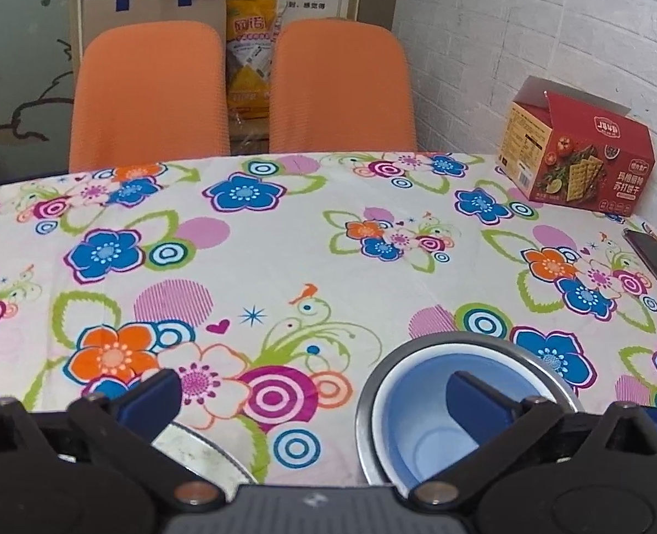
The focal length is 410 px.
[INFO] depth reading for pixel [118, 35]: 28.6 inches
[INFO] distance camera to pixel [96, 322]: 11.1 inches
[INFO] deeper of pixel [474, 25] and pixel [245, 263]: pixel [474, 25]
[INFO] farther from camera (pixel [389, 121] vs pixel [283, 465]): pixel [389, 121]
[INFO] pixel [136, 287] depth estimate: 12.5 inches
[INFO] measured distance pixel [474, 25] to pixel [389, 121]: 14.2 inches
